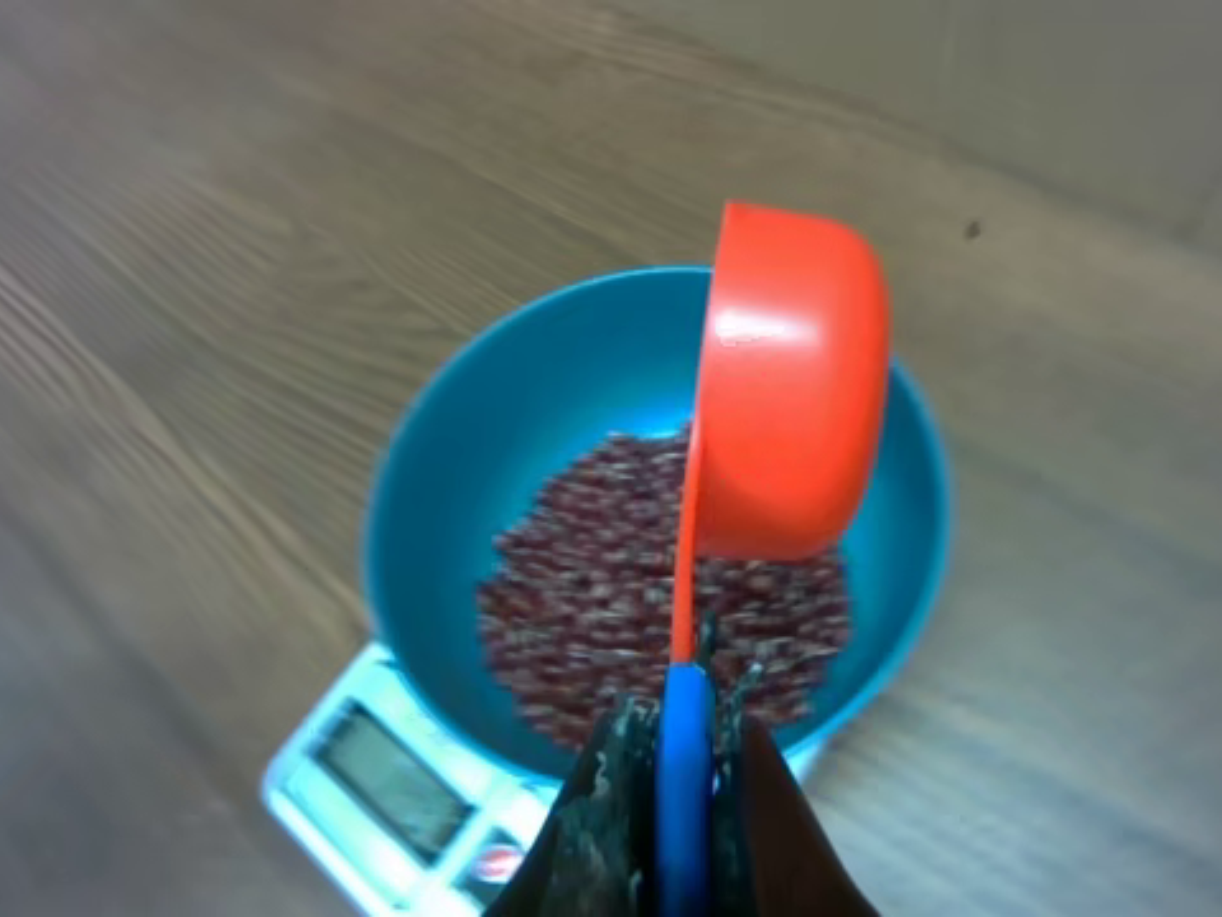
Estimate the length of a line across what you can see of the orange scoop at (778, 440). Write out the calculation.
Actual size ~ 2.9 cm
Opposite edges: (693, 430), (875, 453)
Size in pixels = sqrt((875 - 693)**2 + (453 - 430)**2) = 183 px
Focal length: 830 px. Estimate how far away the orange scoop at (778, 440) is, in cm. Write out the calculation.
Depth = focal length * actual size / size in pixels = 830 * 2.9 / 183 = 13.2 cm
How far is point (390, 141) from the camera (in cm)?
51.0
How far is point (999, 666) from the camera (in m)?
0.308
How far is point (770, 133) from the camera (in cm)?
48.1
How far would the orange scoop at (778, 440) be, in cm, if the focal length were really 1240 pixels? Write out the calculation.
Depth = focal length * actual size / size in pixels = 1240 * 2.9 / 183 = 19.7 cm
